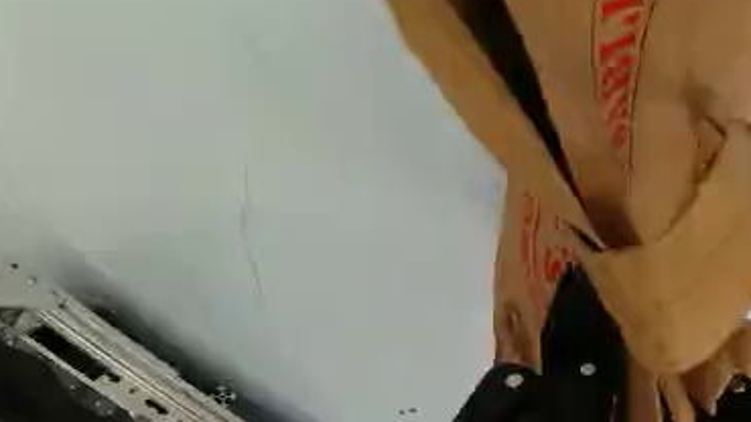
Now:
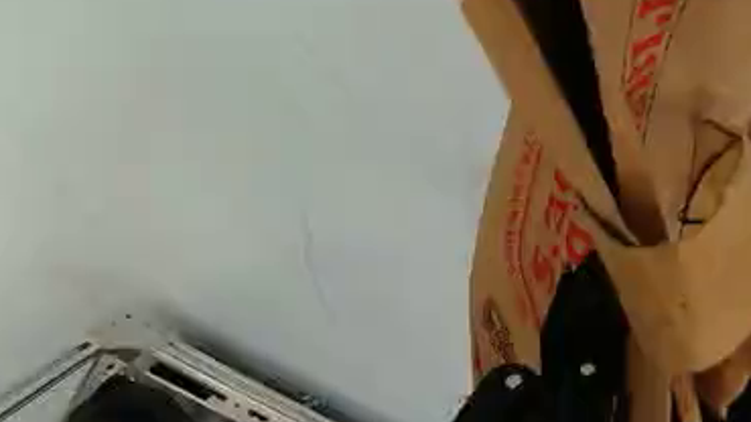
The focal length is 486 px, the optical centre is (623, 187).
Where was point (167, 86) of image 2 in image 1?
out of view
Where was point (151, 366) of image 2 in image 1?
[33, 330]
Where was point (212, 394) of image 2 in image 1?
[103, 374]
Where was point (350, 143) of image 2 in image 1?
[312, 96]
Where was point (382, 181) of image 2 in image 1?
[346, 149]
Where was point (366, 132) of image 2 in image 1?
[334, 87]
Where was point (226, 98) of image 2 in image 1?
[164, 15]
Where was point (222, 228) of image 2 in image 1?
[142, 174]
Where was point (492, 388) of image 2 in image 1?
on the gripper
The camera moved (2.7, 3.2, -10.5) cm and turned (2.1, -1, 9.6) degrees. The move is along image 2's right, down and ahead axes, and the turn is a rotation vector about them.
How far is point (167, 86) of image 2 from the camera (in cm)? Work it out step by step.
Match in image 1: out of view, so can't triangulate
Estimated depth ≈ 52.4 cm
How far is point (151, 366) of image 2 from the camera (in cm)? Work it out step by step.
Match in image 1: (33, 330)
Lens distortion: too large to triangulate
Estimated depth ≈ 51.7 cm
